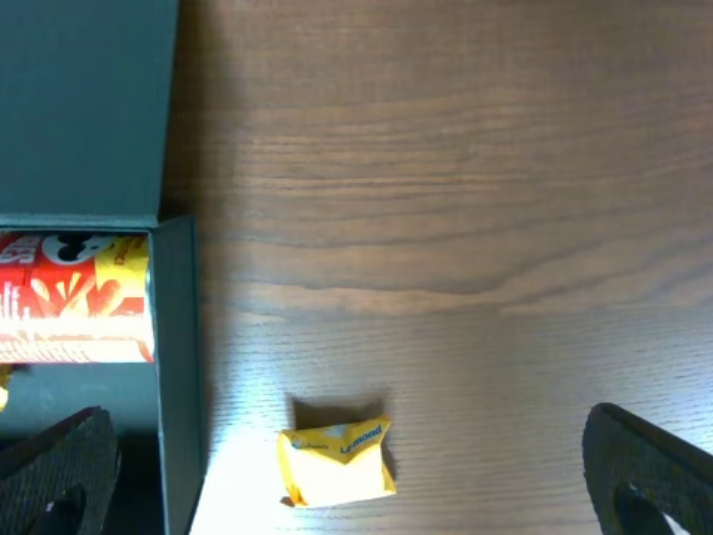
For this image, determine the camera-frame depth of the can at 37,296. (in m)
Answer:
0.221 m
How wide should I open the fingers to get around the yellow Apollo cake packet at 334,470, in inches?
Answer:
2.5 in
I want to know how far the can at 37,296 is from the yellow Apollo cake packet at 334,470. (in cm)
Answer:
19.1 cm
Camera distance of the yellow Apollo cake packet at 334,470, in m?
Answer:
0.295 m
